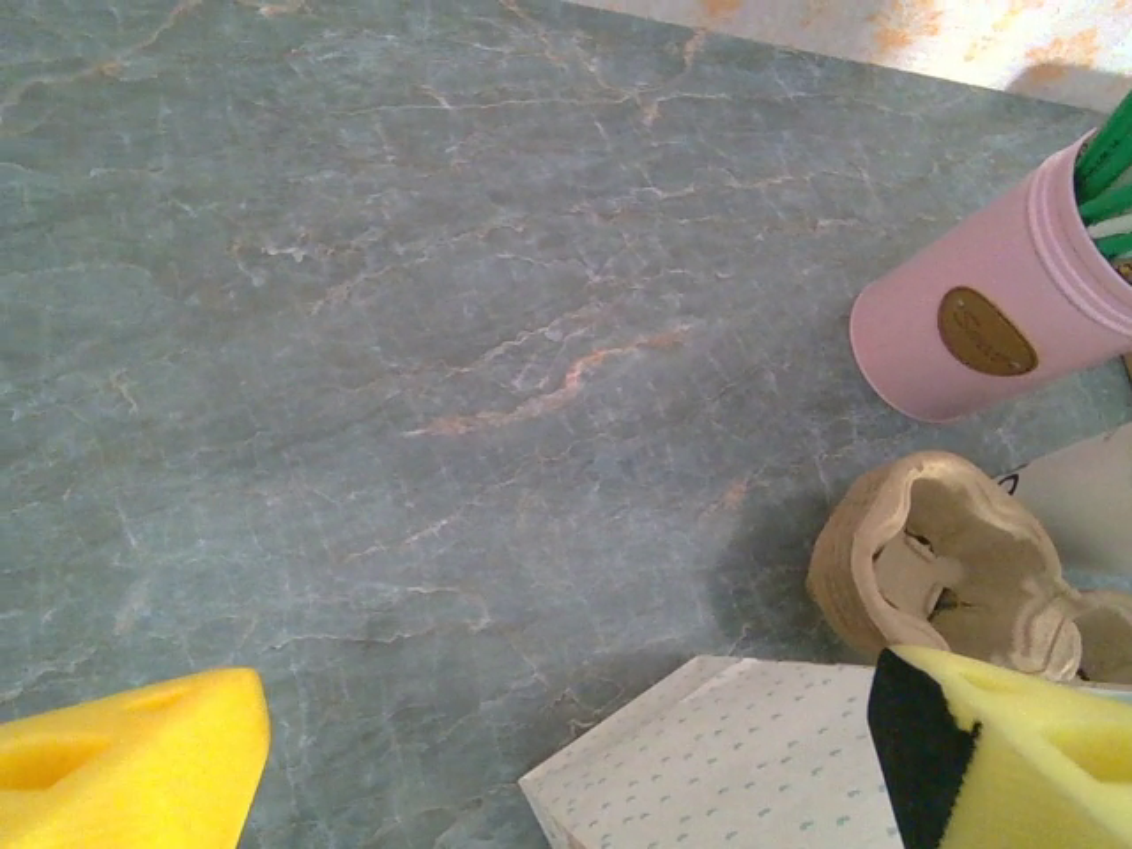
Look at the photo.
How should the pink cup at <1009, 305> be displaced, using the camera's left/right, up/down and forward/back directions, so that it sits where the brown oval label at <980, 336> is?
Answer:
Left 0.1 cm; down 1.3 cm; forward 2.1 cm
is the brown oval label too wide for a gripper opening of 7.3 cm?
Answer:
Nope
